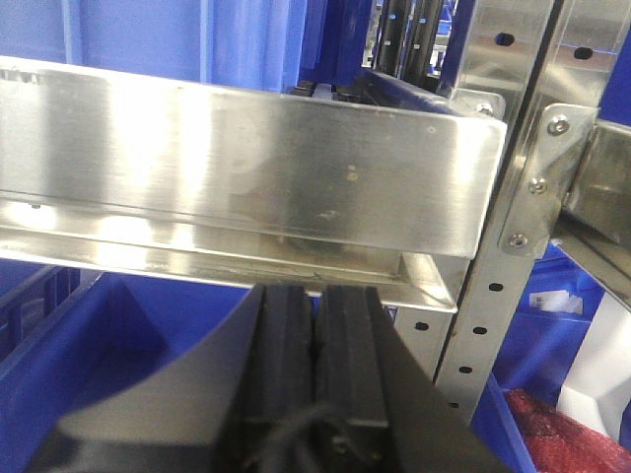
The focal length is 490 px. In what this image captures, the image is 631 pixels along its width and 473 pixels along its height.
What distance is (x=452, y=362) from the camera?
45.5cm

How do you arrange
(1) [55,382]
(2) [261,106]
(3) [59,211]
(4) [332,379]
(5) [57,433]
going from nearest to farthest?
1. (5) [57,433]
2. (4) [332,379]
3. (2) [261,106]
4. (3) [59,211]
5. (1) [55,382]

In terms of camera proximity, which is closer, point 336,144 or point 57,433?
point 57,433

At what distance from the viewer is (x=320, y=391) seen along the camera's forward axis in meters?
0.08

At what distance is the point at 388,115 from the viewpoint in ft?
0.73

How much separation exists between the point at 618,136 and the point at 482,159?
0.16m

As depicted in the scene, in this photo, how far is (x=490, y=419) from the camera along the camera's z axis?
26.86 inches

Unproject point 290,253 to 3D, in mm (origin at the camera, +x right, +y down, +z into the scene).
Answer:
(-7, 21, 269)

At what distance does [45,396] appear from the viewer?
65.5cm

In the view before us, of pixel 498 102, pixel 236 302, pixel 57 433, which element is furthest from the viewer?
pixel 236 302

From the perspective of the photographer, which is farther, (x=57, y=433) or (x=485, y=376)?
(x=485, y=376)

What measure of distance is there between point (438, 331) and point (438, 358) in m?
0.03

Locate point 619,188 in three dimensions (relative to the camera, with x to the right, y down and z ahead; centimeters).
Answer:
(20.9, -1.8, 32.5)

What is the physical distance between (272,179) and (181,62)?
0.223 feet

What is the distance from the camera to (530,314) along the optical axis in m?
0.90

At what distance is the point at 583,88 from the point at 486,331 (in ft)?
0.72

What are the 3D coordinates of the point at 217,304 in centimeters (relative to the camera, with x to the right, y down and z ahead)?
(-15.5, 16.1, 87.7)

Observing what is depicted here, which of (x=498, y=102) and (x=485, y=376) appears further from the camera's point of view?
(x=485, y=376)

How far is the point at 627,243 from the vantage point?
31.6cm

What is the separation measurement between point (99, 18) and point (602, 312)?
0.95m

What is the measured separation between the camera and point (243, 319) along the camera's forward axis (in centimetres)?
10.0

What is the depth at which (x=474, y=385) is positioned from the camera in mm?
467

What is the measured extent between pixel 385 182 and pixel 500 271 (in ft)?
0.75
